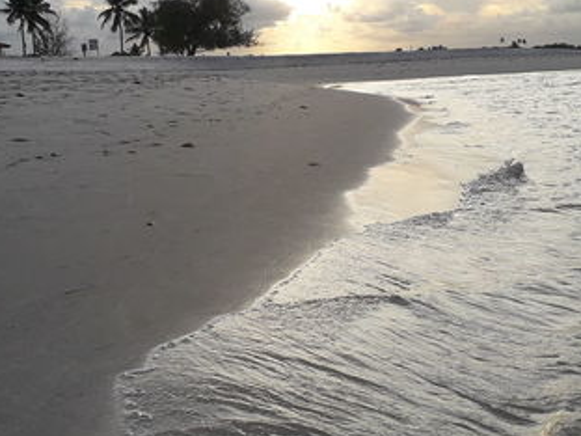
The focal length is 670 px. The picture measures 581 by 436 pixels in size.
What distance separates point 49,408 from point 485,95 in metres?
17.8

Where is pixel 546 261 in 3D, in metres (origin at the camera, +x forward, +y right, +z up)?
(3.61, 1.36, -0.23)

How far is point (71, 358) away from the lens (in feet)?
6.88

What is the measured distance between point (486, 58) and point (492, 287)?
167ft

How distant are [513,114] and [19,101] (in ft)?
28.0

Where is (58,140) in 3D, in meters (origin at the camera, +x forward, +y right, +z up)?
(6.13, -2.16, 0.72)

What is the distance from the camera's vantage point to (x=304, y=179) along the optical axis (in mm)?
5407

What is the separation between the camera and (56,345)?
7.12ft

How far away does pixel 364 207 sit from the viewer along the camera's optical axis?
15.3ft

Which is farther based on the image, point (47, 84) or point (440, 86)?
point (440, 86)

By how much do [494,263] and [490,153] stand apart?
4.34 metres

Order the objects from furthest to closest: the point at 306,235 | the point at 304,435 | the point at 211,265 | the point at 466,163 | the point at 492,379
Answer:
the point at 466,163 > the point at 306,235 > the point at 211,265 > the point at 492,379 > the point at 304,435

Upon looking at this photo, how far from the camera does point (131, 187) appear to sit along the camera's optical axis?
4521mm

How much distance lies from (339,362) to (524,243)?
6.88 ft

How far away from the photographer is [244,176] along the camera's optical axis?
5271 millimetres

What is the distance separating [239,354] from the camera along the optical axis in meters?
2.26

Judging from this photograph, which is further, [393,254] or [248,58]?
[248,58]

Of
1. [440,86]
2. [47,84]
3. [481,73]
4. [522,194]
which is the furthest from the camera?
[481,73]

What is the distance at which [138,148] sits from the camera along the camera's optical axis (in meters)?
6.09

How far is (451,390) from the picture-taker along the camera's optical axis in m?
2.13

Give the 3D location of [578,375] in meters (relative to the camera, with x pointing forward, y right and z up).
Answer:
(2.29, 0.96, -0.53)

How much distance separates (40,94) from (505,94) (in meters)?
12.9
